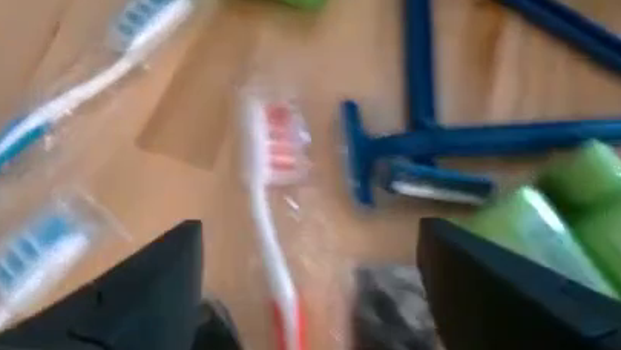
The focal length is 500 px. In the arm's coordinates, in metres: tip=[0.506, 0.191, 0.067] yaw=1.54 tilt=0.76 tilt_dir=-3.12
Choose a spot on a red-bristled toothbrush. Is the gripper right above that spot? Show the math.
Red-bristled toothbrush: at (270, 232)
Spot straight below the gripper: (311, 278)
Error right in the picture ≈ -0.013 m
Error up in the picture ≈ 0.014 m
Picture right, in the arm's axes = (cos(yaw), sin(yaw)) = (cos(1.54), sin(1.54)) = (0.031, 1.000)
Picture up, in the arm's axes = (-sin(yaw), cos(yaw)) = (-1.000, 0.031)
Move = error right · picture right + error up · picture up = -0.013 · (0.031, 1.000) + 0.014 · (-1.000, 0.031) = (-0.014, -0.013) m
Target = tip + move = (0.506, 0.191) + (-0.014, -0.013) = (0.492, 0.178) m
Length of the move = √((-0.014)² + (-0.013)²) = 0.019 m
Lined up (within 0.02 m)? 0.019 < 0.02, so yes
